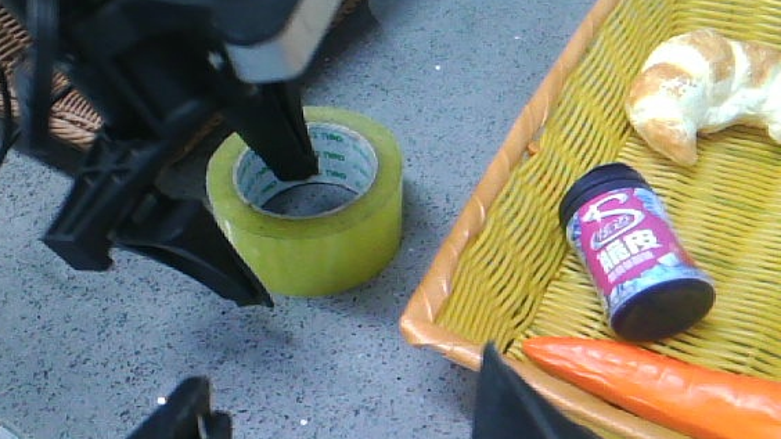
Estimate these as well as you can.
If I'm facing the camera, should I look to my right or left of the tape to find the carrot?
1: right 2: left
2: left

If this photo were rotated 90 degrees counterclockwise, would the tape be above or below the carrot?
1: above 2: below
2: below

